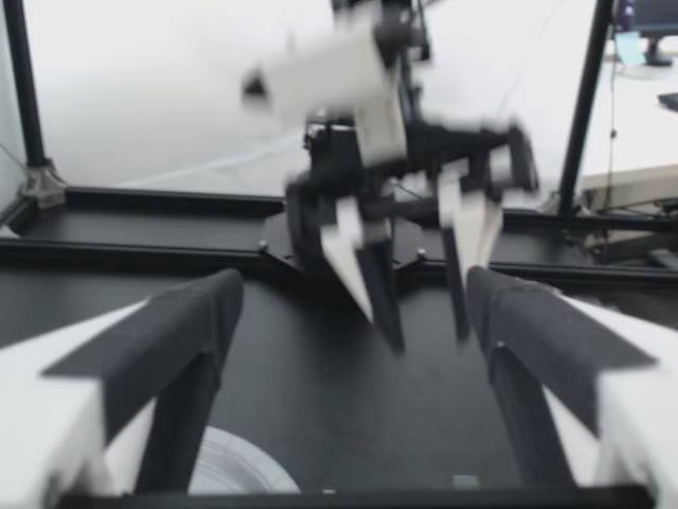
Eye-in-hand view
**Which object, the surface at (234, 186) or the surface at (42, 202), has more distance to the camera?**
the surface at (234, 186)

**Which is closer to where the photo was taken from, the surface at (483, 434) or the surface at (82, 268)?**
the surface at (483, 434)

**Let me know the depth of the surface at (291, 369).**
62.8 centimetres

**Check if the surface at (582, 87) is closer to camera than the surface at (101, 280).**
no

